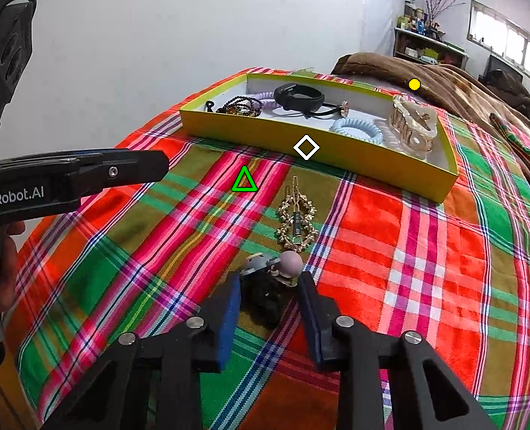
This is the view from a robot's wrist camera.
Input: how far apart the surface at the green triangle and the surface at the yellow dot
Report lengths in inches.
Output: 18.0
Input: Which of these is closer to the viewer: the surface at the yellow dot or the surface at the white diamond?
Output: surface at the white diamond
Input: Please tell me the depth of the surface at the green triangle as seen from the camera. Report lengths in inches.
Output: 7.4
